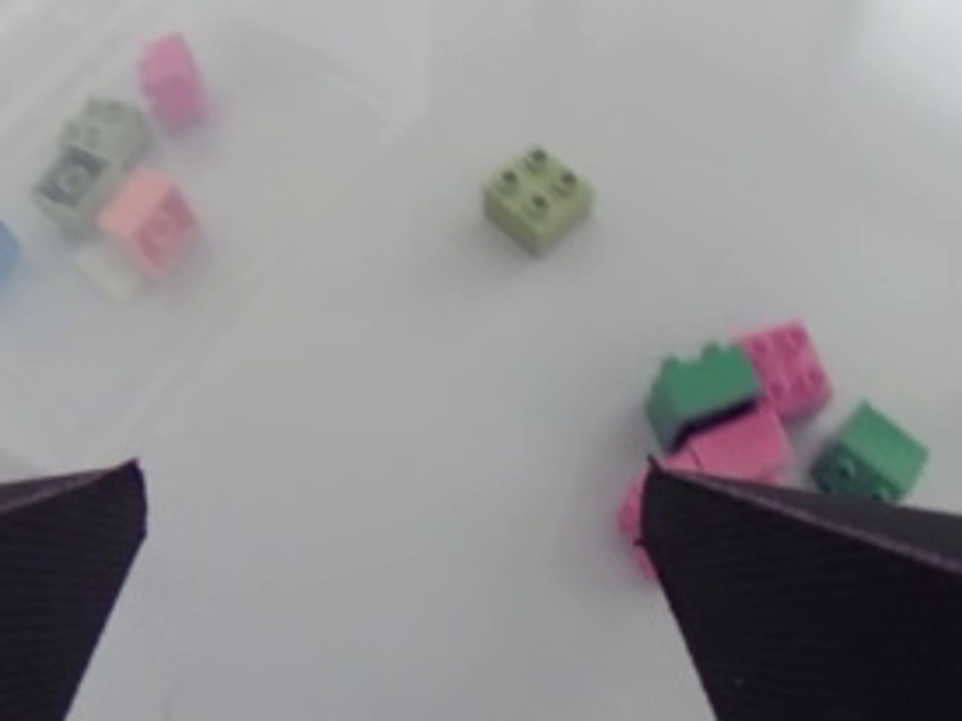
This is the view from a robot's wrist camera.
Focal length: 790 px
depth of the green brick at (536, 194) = 29.6 cm
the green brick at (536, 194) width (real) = 3.5 cm
